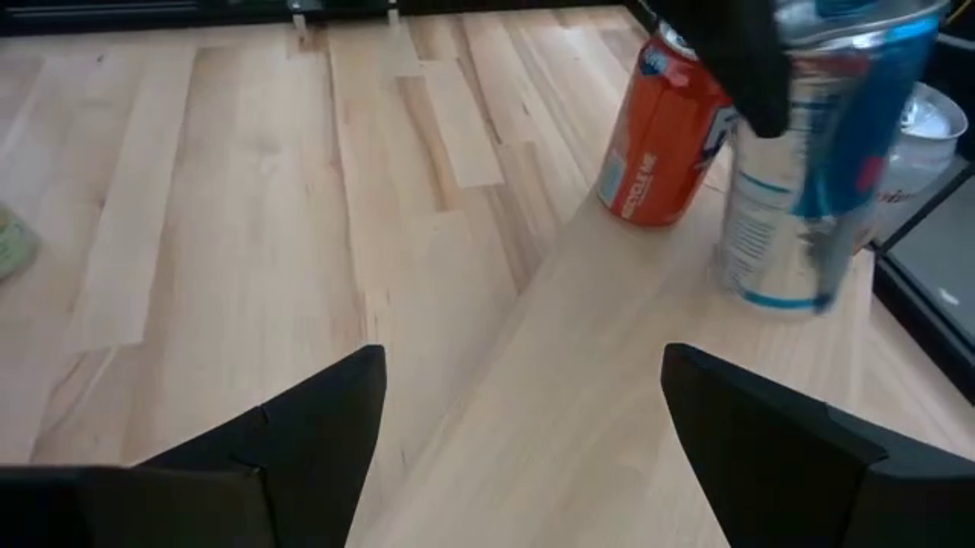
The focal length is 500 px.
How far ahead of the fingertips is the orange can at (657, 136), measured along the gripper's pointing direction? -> 19.9 centimetres
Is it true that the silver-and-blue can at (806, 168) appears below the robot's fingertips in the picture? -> no
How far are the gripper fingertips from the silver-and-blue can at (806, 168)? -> 15.0 centimetres
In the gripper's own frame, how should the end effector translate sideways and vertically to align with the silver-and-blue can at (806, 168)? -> right by 11.3 centimetres and up by 2.9 centimetres
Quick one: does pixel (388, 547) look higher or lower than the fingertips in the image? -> lower
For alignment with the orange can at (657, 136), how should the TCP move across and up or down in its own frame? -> right by 8.9 centimetres and up by 3.3 centimetres
